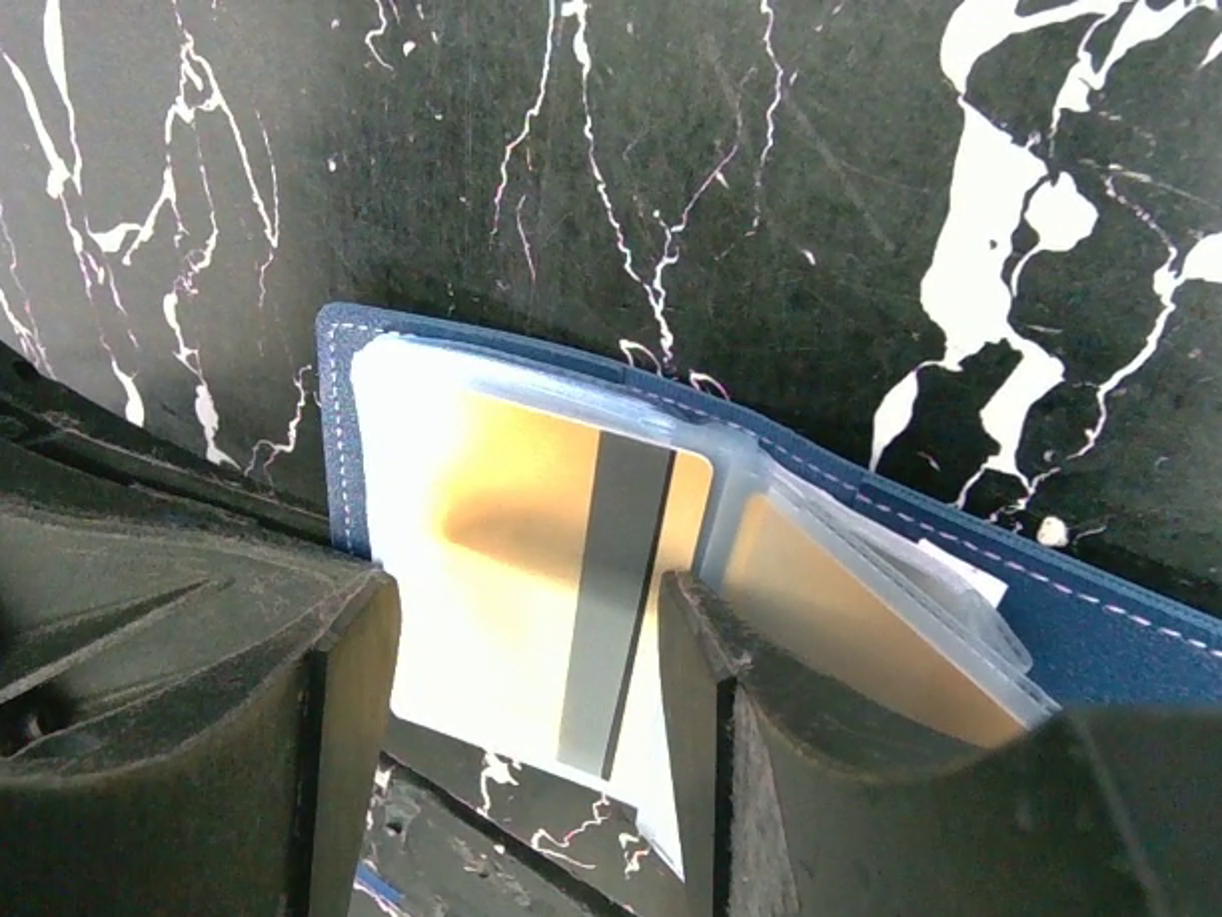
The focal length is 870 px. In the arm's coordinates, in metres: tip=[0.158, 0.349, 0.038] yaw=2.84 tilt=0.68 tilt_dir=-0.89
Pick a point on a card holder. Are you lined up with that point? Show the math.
Card holder: at (1119, 650)
Where the gripper would land, going straight down: (559, 560)
Offset right in the image: about 0.085 m
Offset up in the image: about 0.012 m, after correcting for the viewing angle (in raw pixels, the point is below the landing spot)
Image right, in the arm's axes = (cos(yaw), sin(yaw)) = (cos(2.84), sin(2.84)) = (-0.955, 0.297)
Image up, in the arm's axes = (-sin(yaw), cos(yaw)) = (-0.297, -0.955)
Move = offset right * image right + offset up * image up = 0.085 * (-0.955, 0.297) + 0.012 * (-0.297, -0.955) = (-0.085, 0.014) m
Goal = tip + move = (0.158, 0.349) + (-0.085, 0.014) = (0.073, 0.363) m
Distance to move = sqrt((-0.085)^2 + 0.014^2) = 0.086 m
Lined up (within 0.02 m)? 0.086 >= 0.02, so no
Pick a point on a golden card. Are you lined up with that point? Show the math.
Golden card: at (510, 520)
Where the gripper would land, going straight down: (559, 560)
Offset right in the image: about -0.010 m
Offset up in the image: about 0.006 m
Image right, in the arm's axes = (cos(yaw), sin(yaw)) = (cos(2.84), sin(2.84)) = (-0.955, 0.297)
Image up, in the arm's axes = (-sin(yaw), cos(yaw)) = (-0.297, -0.955)
Move = offset right * image right + offset up * image up = -0.010 * (-0.955, 0.297) + 0.006 * (-0.297, -0.955) = (0.008, -0.009) m
Goal = tip + move = (0.158, 0.349) + (0.008, -0.009) = (0.166, 0.340) m
Distance to move = sqrt(0.008^2 + (-0.009)^2) = 0.012 m
Lined up (within 0.02 m)? 0.012 < 0.02, so yes
